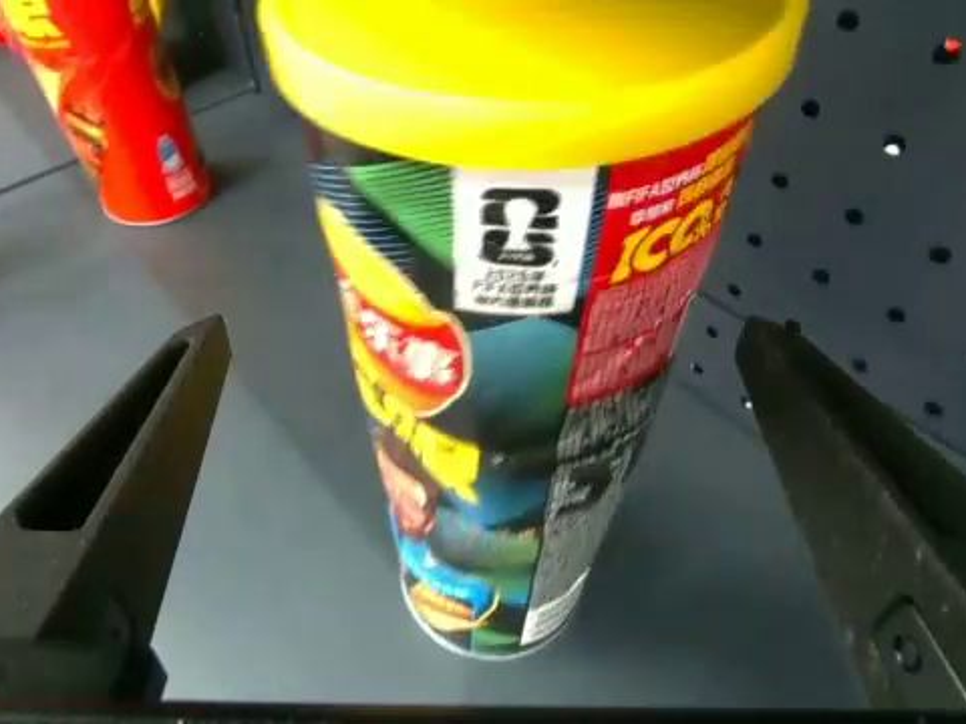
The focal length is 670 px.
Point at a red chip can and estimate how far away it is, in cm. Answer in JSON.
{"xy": [89, 41], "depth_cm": 30.2}
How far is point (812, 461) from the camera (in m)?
0.10
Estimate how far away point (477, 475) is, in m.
0.13
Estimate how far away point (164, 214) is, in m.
0.38
